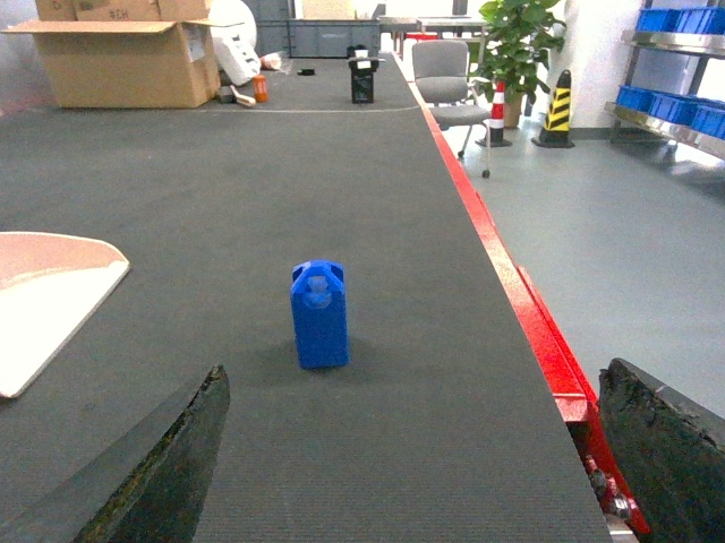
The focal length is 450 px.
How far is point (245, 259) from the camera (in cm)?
60.7
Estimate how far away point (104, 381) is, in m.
0.406
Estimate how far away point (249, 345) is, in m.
0.447
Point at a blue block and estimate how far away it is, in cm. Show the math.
Pixel: (320, 316)
Endpoints: (293, 316), (346, 311)
Size in pixels = √((346 − 293)² + (316 − 311)²) = 53 px
Actual size ≈ 4.5 cm
Depth = focal length × actual size ÷ size in pixels = 450 × 4.5 ÷ 53 = 38.2 cm
